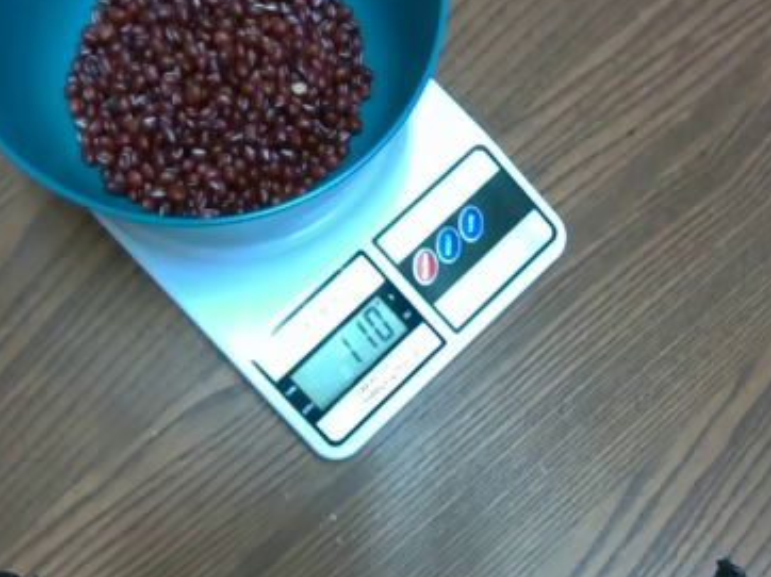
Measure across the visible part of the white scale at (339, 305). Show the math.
Actual size ≈ 15.1 cm
Edge pixels: (217, 343), (466, 111)
Size in pixels = √((466 − 217)² + (343 − 111)²) = 340 px
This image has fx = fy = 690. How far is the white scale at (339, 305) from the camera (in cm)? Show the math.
Depth = focal length × actual size / size in pixels = 690 × 15.1 / 340 = 30.6 cm
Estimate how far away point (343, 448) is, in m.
0.297
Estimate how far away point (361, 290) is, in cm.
30.0
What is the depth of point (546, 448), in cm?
31.8
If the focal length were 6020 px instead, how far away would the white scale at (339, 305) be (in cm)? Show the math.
Depth = focal length × actual size / size in pixels = 6020 × 15.1 / 340 = 267.4 cm
